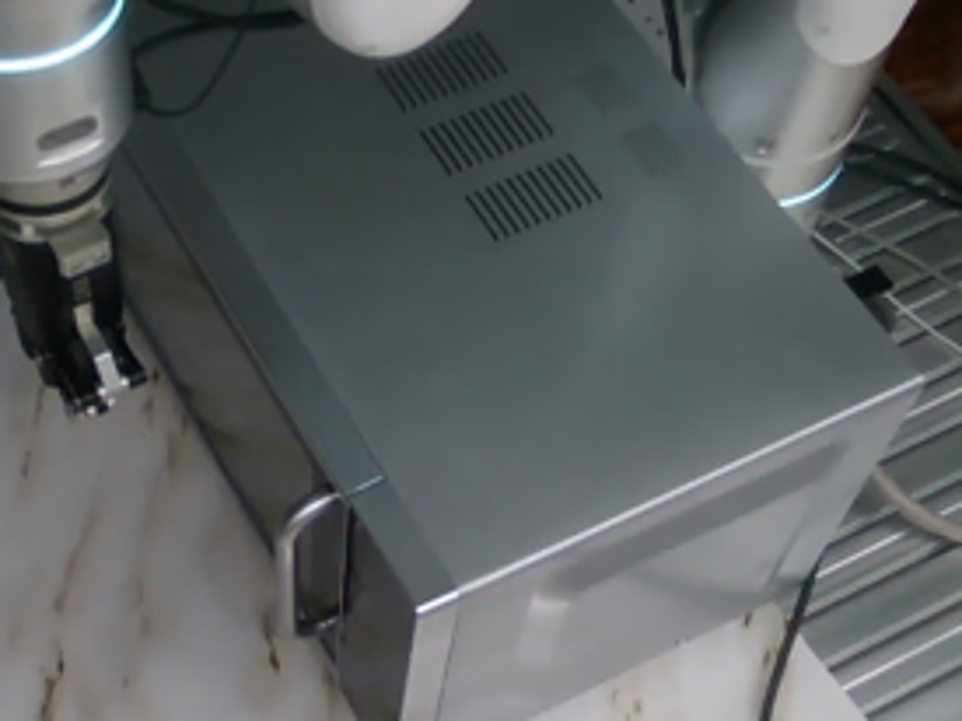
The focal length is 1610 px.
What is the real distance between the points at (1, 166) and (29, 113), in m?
0.04
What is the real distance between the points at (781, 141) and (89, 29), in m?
0.52
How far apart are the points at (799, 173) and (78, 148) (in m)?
0.53
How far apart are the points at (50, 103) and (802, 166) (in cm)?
55.2
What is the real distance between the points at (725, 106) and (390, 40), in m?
0.44
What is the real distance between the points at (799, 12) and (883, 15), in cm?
5.2
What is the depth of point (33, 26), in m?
0.67
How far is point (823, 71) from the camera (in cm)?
97.3
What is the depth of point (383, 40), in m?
0.65
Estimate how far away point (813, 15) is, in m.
0.93
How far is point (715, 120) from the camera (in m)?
1.03
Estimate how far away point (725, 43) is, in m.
0.99
